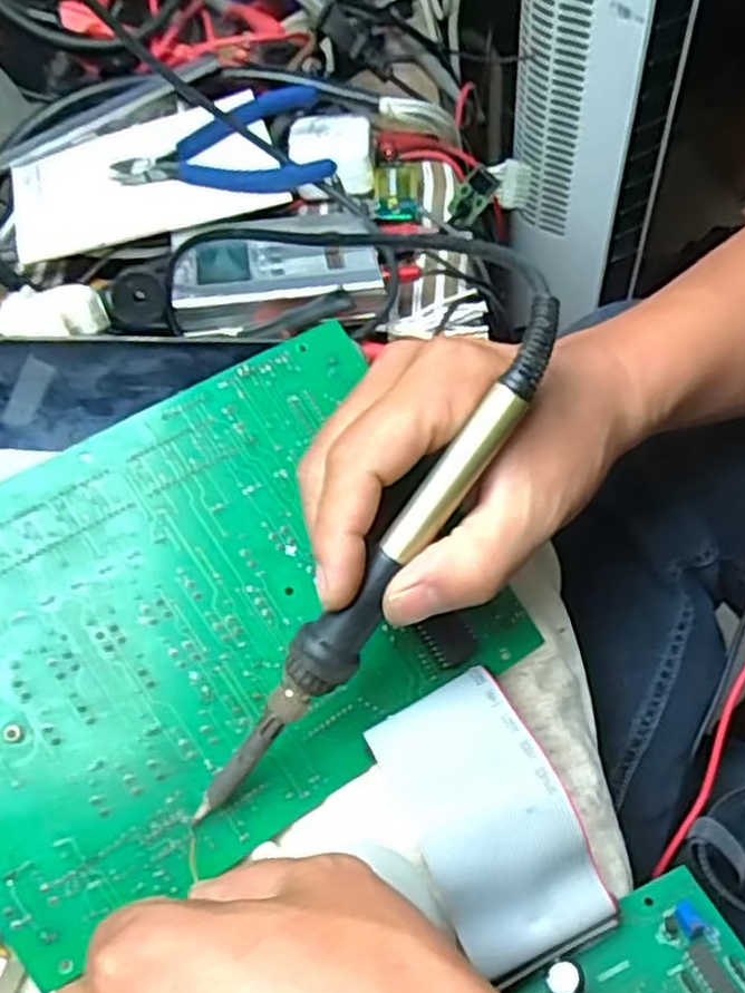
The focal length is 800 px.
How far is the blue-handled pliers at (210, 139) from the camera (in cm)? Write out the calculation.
Opposite edges: (112, 166), (335, 174)
Real span parallel to the image plane ≈ 12.2 cm
Apparent span = sqrt((335 - 112)^2 + (174 - 166)^2) = 223 px
Distance from the camera = focal length * real span / apparent span = 800 * 12.2 / 223 = 43.8 cm
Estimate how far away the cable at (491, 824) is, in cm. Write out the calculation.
Opposite edges: (423, 697), (551, 956)
Real span parallel to the image plane ≈ 9.9 cm
Apparent span = sqrt((551 - 423)^2 + (956 - 697)^2) = 289 px
Distance from the camera = focal length * real span / apparent span = 800 * 9.9 / 289 = 27.4 cm
